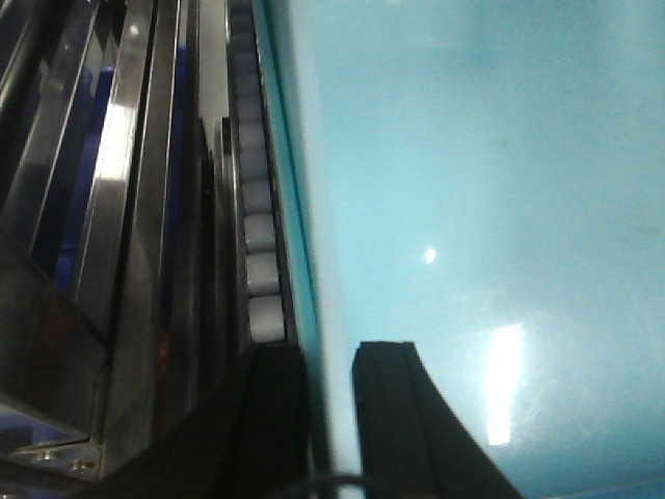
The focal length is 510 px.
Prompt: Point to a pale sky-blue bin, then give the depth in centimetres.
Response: (478, 187), 21.0 cm

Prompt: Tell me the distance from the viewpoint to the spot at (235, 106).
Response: 48.2 cm

